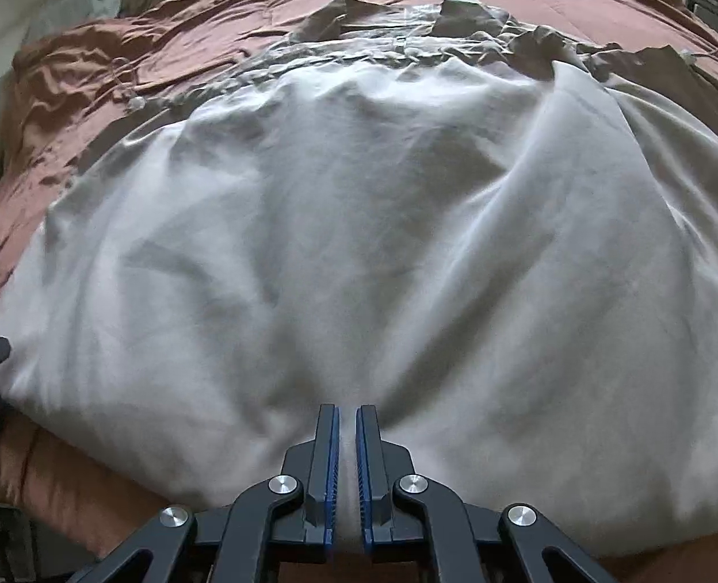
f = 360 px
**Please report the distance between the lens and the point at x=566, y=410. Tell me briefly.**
10.8 cm from the camera.

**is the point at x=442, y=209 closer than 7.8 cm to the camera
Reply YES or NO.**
NO

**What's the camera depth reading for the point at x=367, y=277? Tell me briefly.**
Roughly 14.4 cm from the viewpoint.

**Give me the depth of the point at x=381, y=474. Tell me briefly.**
Depth: 8.7 cm.

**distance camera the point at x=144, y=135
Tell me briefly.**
Around 25.6 cm.

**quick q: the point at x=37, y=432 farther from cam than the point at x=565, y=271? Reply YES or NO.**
YES

